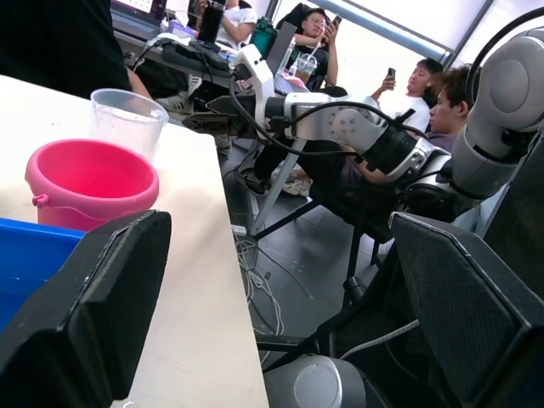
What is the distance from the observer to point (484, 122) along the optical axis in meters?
0.323

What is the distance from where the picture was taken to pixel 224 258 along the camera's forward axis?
399mm

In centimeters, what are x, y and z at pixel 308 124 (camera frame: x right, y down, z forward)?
(5.0, -10.5, 43.6)

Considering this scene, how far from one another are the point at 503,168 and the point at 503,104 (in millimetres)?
72

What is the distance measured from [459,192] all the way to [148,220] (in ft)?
1.268

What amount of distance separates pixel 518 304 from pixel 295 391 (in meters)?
0.413

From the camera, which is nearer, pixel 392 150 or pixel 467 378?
pixel 467 378

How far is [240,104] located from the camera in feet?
1.479

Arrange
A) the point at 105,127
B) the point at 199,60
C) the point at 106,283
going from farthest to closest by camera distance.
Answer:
the point at 199,60 > the point at 105,127 > the point at 106,283

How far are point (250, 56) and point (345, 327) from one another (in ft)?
1.632

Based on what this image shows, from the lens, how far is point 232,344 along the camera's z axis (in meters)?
0.301

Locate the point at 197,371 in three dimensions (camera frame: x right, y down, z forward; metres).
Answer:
(-0.057, 0.132, 0.266)

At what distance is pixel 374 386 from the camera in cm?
38.2

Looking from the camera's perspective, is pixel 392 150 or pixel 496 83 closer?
pixel 496 83

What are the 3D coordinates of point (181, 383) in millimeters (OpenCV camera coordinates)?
(-67, 134, 252)

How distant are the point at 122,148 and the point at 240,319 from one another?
0.208 metres

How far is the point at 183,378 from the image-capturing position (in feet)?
0.842

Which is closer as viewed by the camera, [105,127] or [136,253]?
[136,253]

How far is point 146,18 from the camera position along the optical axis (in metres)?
1.152

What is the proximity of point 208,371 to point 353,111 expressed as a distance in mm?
325

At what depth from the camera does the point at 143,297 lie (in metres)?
0.076

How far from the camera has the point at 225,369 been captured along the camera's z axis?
27.8 centimetres

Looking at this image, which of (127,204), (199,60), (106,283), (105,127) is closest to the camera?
(106,283)
